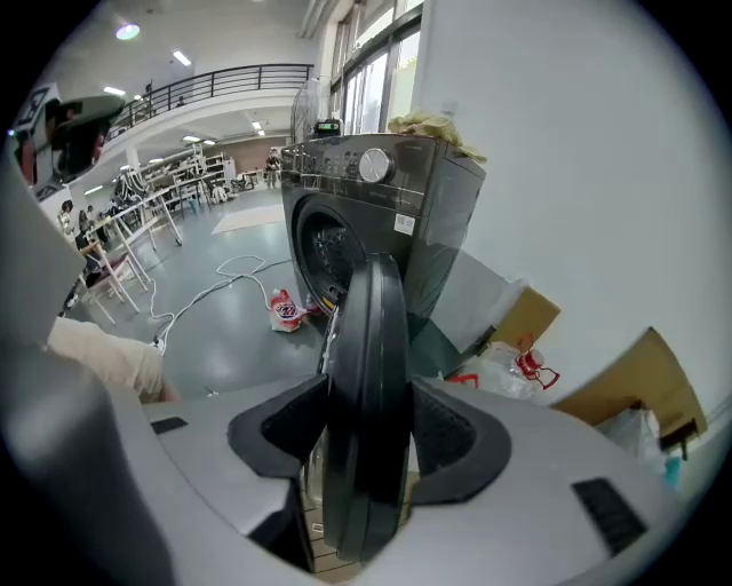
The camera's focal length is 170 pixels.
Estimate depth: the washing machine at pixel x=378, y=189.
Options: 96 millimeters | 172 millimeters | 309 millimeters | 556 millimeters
309 millimeters

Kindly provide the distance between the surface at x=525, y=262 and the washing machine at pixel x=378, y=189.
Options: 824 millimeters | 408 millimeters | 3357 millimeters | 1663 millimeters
824 millimeters

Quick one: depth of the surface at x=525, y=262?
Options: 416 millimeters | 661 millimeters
661 millimeters

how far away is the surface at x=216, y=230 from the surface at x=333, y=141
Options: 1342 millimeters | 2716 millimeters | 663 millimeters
2716 millimeters

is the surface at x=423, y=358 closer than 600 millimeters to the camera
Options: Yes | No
No

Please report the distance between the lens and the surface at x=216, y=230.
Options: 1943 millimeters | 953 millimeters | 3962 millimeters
1943 millimeters

